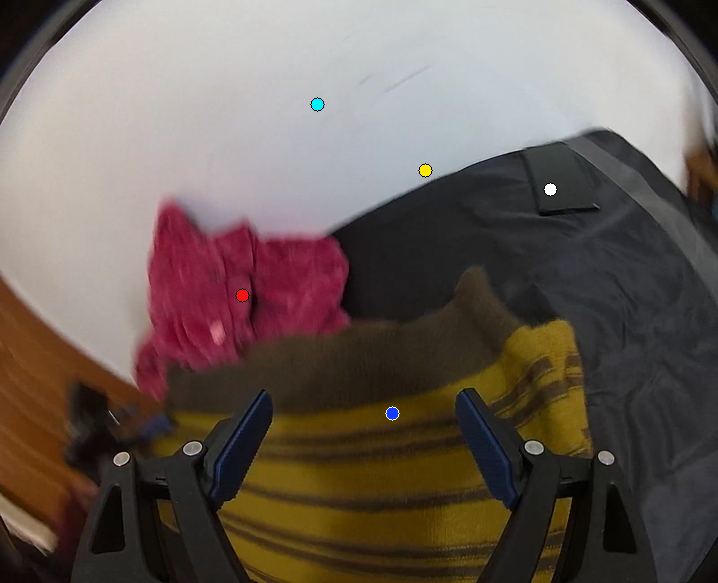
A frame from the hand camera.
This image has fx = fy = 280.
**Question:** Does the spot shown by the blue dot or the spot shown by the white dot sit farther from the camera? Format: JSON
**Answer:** {"value": "spot shown by the white dot"}

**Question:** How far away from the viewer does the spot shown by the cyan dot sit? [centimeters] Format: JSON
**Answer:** {"value_cm": 29.2}

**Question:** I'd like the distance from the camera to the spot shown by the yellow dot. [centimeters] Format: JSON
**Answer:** {"value_cm": 35.9}

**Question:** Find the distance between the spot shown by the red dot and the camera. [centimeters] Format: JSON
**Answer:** {"value_cm": 33.5}

